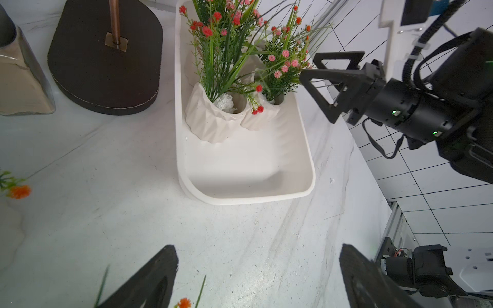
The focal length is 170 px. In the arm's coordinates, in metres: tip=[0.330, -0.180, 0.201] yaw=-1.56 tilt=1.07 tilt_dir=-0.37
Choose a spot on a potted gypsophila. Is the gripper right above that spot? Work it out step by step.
Potted gypsophila: pixel (206, 112)
Spot straight below the gripper: (177, 251)
Gap right in the image ~ -0.007 m, ignoring height (the point only appears right of the landing spot because of the viewpoint)
Gap up in the image ~ 0.168 m
Image right, in the arm's axes = (cos(yaw), sin(yaw)) = (cos(-1.56), sin(-1.56)) = (0.011, -1.000)
Image up, in the arm's axes = (-sin(yaw), cos(yaw)) = (1.000, 0.011)
Move = gap right * image right + gap up * image up = -0.007 * (0.011, -1.000) + 0.168 * (1.000, 0.011) = (0.168, 0.009) m
Goal = tip + move = (0.330, -0.180) + (0.168, 0.009) = (0.498, -0.171) m
Length of the move = sqrt(0.168**2 + 0.009**2) = 0.168 m
Lined up (within 0.02 m)? 0.168 >= 0.02, so no
